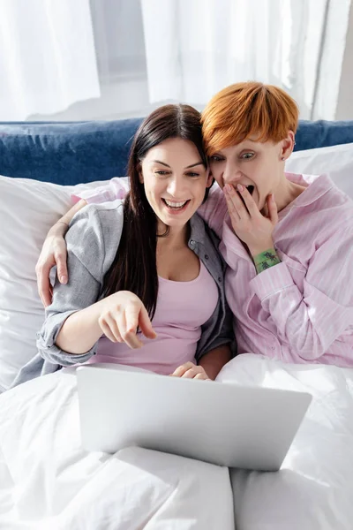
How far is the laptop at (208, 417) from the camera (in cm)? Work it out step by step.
Edge pixels: (78, 404), (297, 430)
True span ≈ 32.7 cm
Span in the image = √((297 - 78)² + (430 - 404)²) = 221 px
Focal length ≈ 530 px
Distance = focal length · true span / span in the image = 530 · 32.7 / 221 = 78.4 cm
